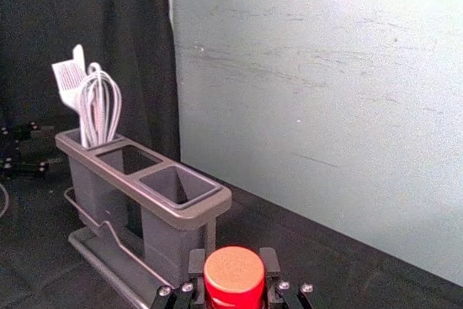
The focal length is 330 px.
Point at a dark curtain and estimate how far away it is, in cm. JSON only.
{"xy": [68, 4], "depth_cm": 86.1}
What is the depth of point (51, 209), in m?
0.532
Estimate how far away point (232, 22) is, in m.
0.863
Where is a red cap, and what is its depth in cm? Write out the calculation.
Location: (235, 283)
Opposite edges: (204, 285), (264, 285)
Span in pixels = 264 − 204 = 60 px
True span ≈ 2.3 cm
Distance = focal length × true span ÷ span in pixels = 330 × 2.3 ÷ 60 = 12.6 cm
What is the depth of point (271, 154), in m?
0.909
